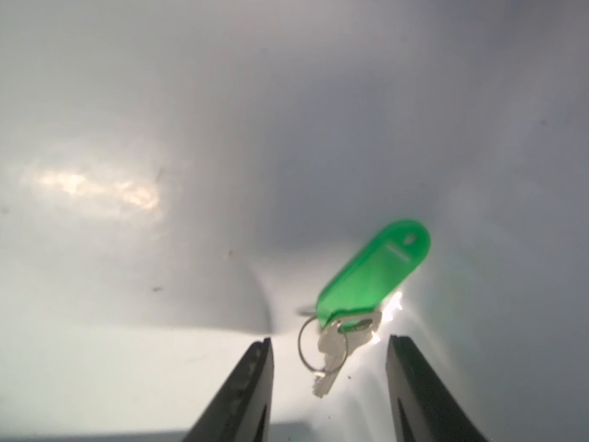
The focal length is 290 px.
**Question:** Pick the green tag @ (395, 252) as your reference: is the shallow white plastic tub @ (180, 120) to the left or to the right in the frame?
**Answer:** left

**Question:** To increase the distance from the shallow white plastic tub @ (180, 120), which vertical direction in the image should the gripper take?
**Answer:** down

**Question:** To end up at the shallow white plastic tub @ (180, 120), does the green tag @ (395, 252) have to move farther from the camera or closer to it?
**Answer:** closer

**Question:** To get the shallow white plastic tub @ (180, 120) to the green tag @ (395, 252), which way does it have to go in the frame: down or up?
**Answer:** down

